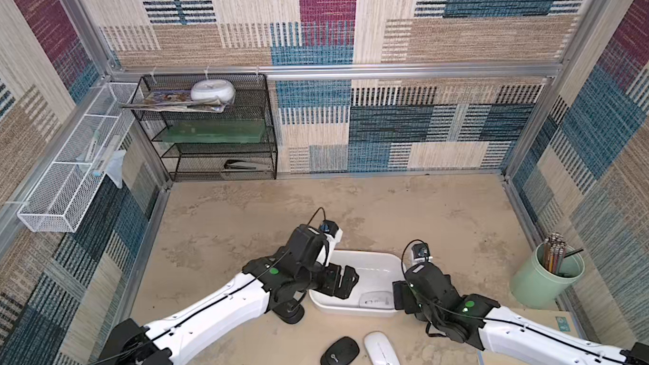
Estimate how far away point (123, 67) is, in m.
0.94
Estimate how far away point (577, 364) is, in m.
0.47
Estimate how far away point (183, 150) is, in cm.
116.8
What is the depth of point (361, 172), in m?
1.27
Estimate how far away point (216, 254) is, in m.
1.04
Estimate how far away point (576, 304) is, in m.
0.96
